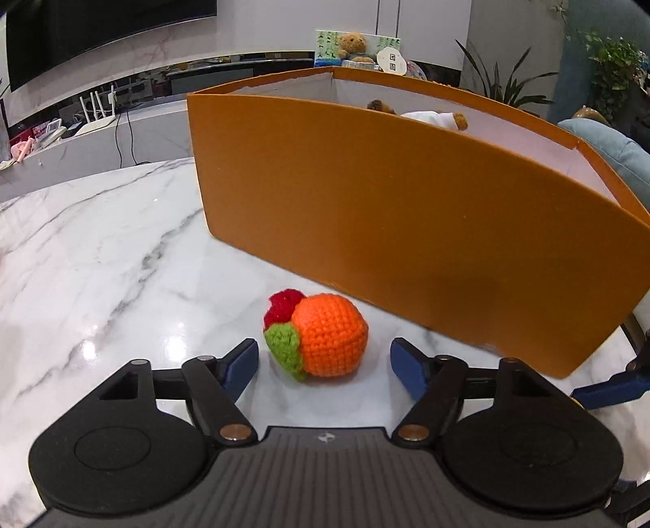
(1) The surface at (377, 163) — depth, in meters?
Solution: Approximately 0.130 meters.
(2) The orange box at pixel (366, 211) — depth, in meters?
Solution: Approximately 0.149 meters.
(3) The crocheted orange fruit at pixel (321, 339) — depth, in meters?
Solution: Approximately 0.125 meters.
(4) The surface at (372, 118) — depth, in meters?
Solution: Approximately 0.118 meters.
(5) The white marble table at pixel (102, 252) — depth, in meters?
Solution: Approximately 0.220 meters.
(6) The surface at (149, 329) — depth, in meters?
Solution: Approximately 0.169 meters.
